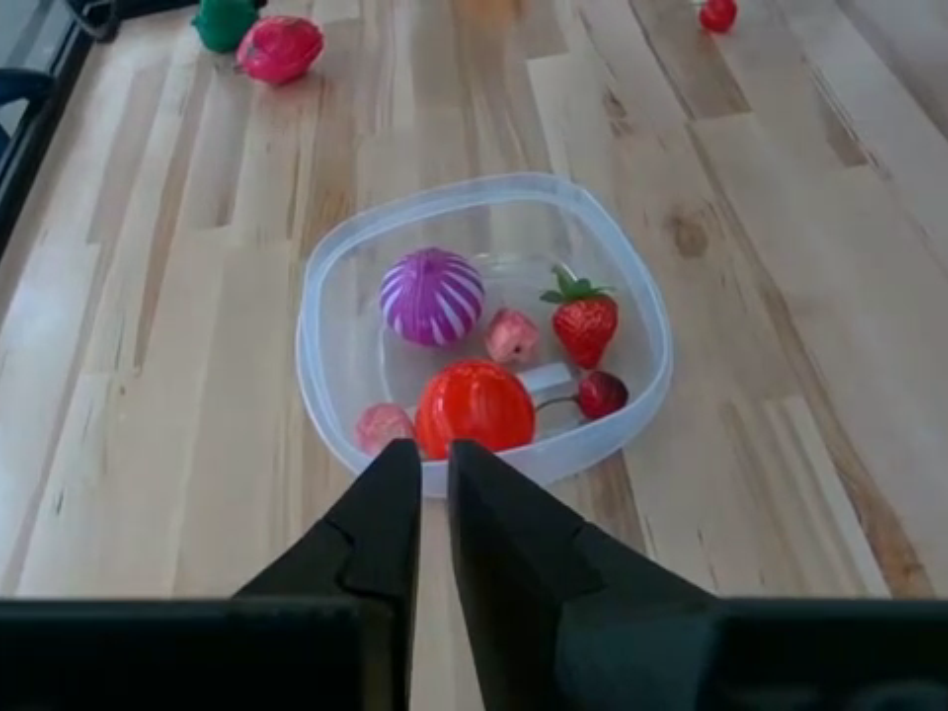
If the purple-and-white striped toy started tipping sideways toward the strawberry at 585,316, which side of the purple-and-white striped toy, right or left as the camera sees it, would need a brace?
right

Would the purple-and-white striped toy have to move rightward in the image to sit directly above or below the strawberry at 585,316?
yes

